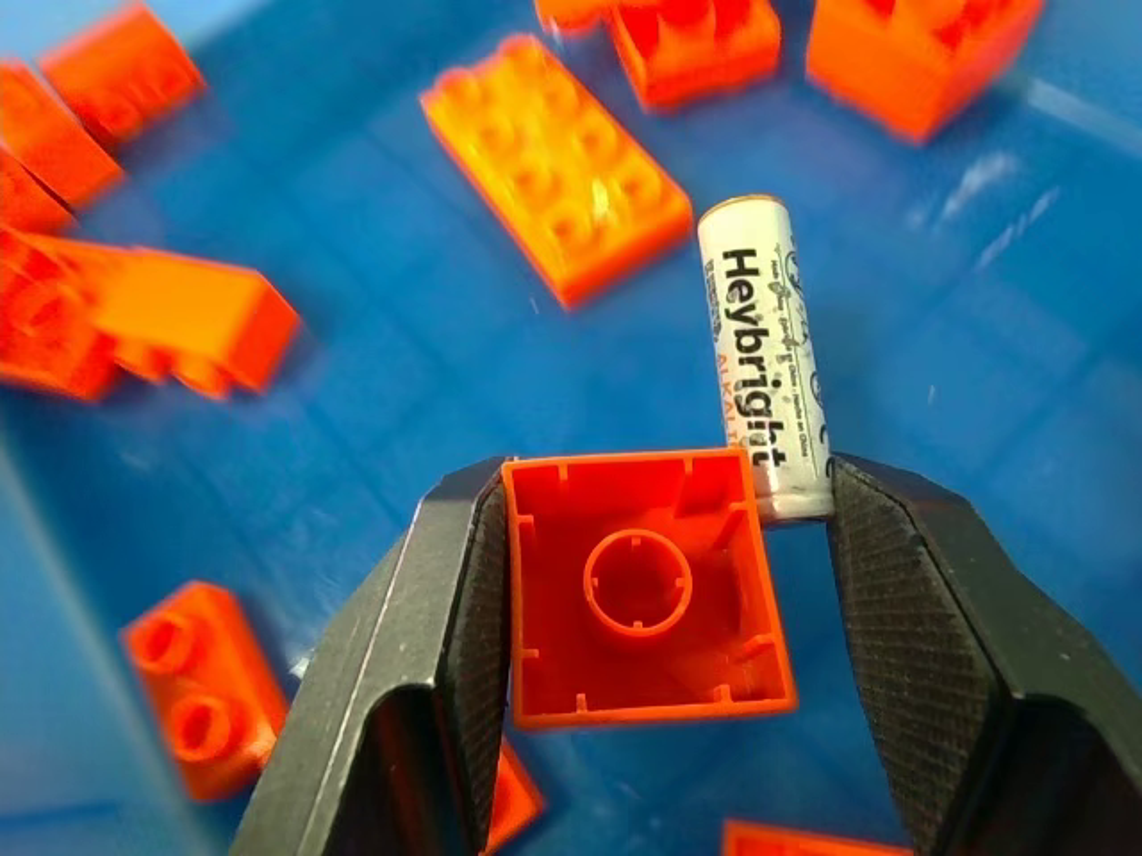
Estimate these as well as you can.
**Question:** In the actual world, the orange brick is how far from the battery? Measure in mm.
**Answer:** 44 mm

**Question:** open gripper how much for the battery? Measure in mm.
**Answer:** 14 mm

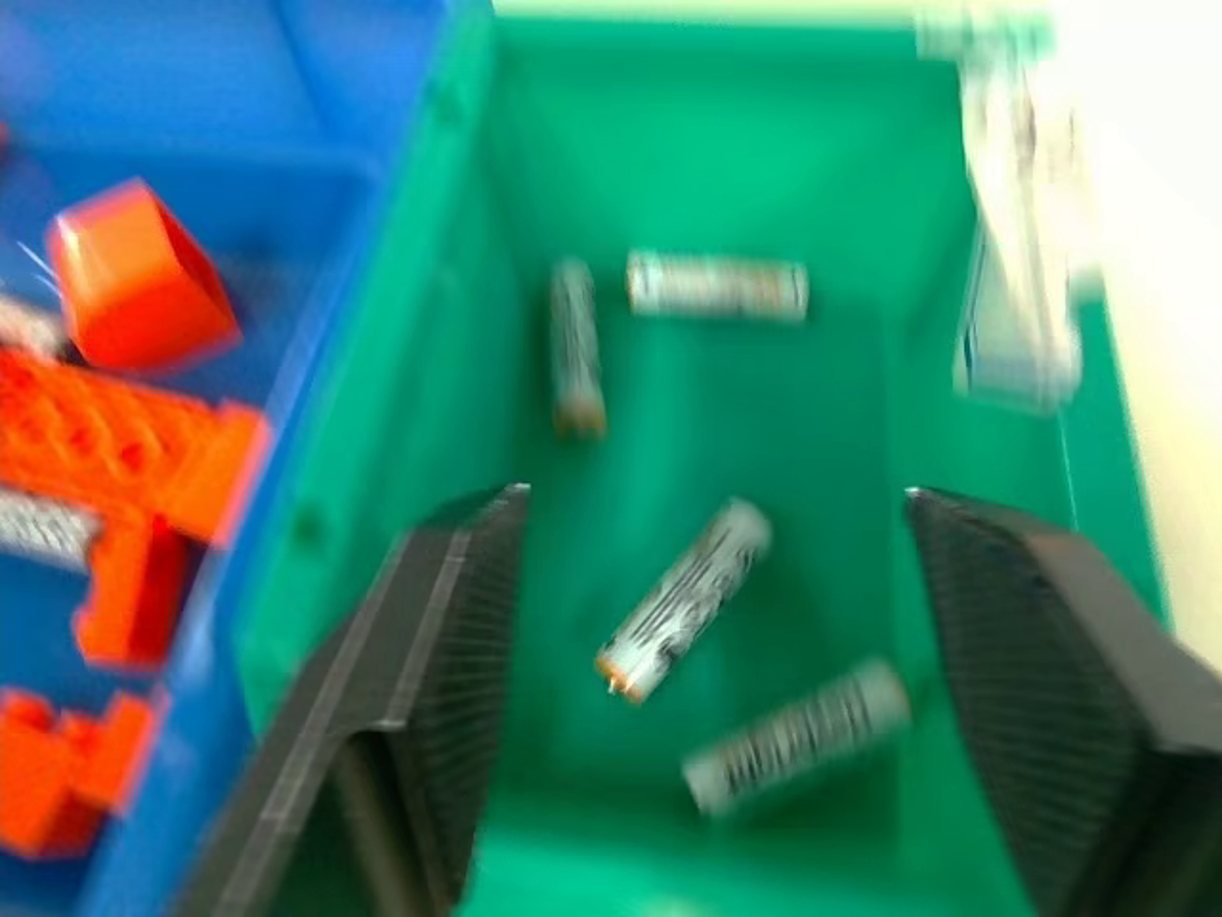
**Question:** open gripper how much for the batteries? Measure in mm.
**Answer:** 17 mm

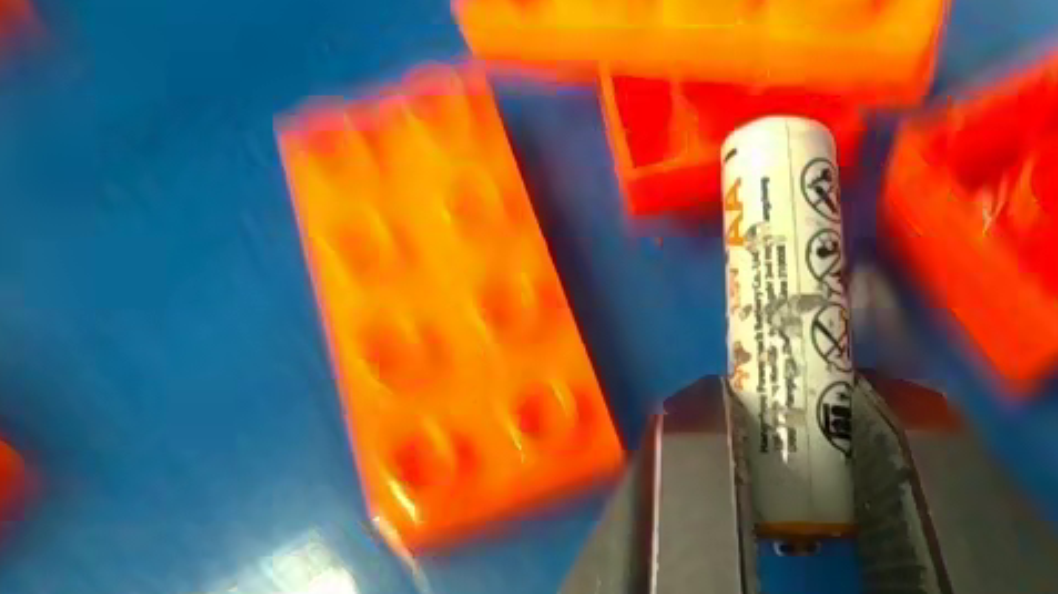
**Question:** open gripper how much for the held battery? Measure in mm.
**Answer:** 14 mm

